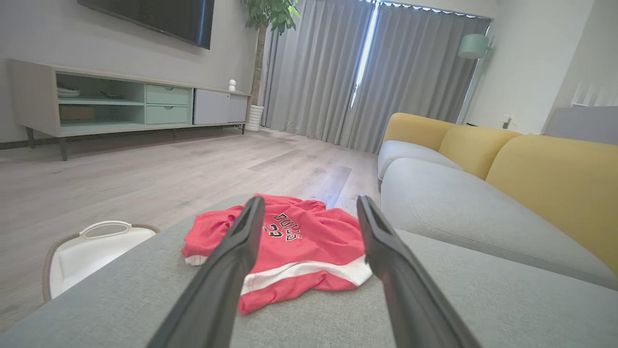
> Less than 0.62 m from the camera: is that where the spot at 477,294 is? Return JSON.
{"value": true}
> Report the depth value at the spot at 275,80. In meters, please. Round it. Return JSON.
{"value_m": 3.8}
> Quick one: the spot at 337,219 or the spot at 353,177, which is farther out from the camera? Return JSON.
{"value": "spot at 353,177"}
